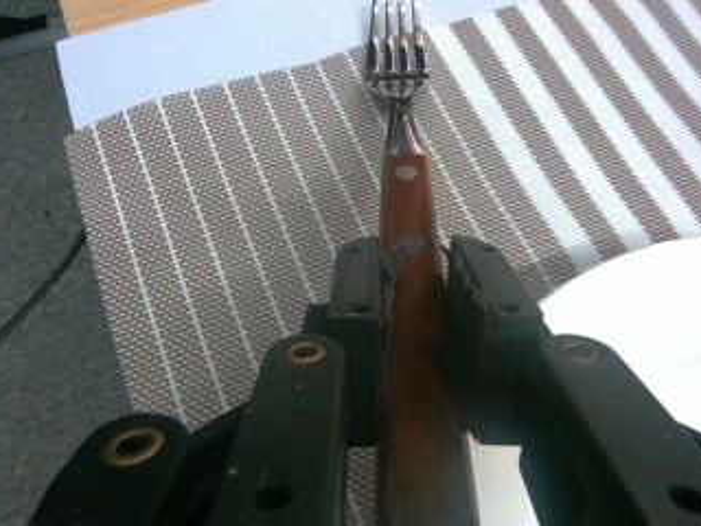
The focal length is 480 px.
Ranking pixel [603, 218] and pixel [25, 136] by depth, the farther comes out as pixel [25, 136].
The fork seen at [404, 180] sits 150mm from the camera.
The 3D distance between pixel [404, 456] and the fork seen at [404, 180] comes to 94mm.
